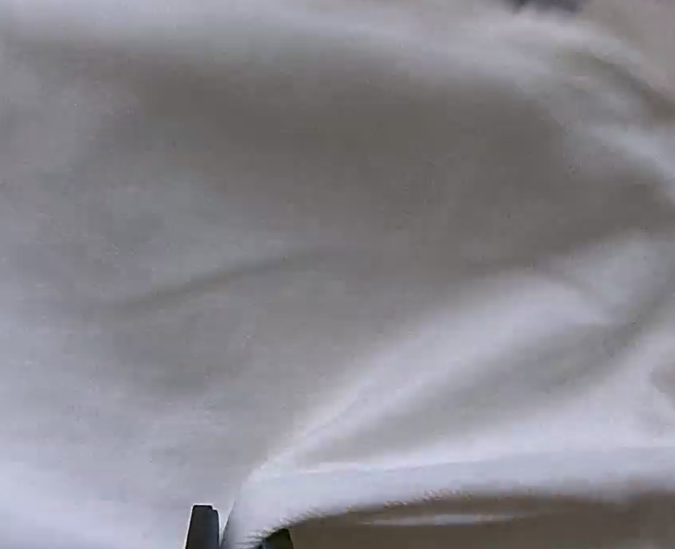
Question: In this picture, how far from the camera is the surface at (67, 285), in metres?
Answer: around 0.103 metres

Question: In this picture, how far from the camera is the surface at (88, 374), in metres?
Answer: around 0.103 metres

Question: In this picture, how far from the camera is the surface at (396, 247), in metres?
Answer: around 0.122 metres

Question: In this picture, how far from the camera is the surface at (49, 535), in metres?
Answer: around 0.089 metres

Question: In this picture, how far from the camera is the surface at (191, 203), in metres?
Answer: around 0.109 metres

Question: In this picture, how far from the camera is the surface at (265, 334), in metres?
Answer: around 0.113 metres

